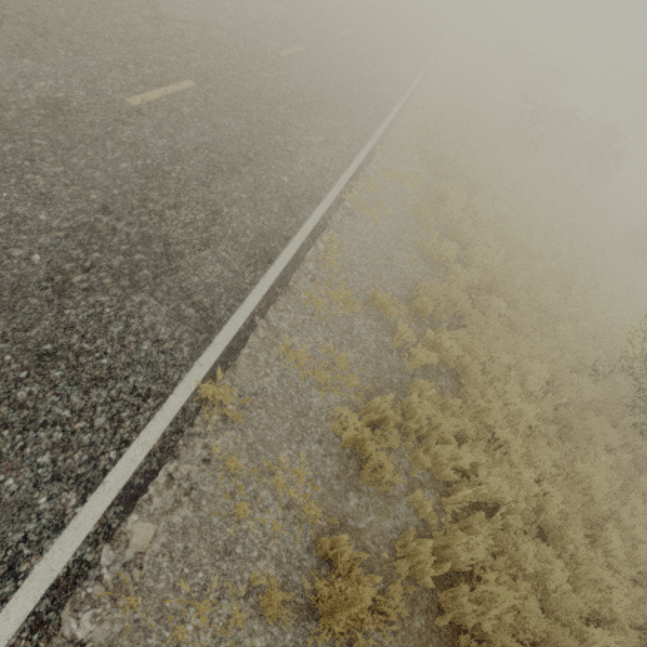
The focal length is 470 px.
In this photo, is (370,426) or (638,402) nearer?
(370,426)

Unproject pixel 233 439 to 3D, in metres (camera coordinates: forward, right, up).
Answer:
(5.38, -1.01, -1.32)

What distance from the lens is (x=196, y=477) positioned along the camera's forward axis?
16.0ft

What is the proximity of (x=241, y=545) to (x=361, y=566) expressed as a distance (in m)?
1.42

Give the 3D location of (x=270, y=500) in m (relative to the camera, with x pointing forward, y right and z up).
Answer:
(5.14, -0.56, -1.92)

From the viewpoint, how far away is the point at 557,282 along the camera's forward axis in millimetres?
13743

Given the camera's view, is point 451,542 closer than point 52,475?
No

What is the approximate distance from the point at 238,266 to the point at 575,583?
6646 mm

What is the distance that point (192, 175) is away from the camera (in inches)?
305

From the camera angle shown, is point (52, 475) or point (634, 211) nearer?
point (52, 475)

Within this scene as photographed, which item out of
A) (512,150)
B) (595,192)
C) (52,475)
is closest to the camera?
(52,475)

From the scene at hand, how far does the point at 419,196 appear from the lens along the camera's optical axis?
1334cm

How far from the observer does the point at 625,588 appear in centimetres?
655

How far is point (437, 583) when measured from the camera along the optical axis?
18.6 ft

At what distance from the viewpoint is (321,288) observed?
8096mm

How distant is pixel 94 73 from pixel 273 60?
6520 mm

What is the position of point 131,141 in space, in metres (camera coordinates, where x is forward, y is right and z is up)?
(7.44, -2.98, 2.82)

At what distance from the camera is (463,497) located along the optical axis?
636 cm

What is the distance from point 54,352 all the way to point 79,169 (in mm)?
2985

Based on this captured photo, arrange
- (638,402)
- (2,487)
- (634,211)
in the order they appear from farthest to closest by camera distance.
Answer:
(634,211), (638,402), (2,487)

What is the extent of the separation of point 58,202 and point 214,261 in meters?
2.01

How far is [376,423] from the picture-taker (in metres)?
6.72
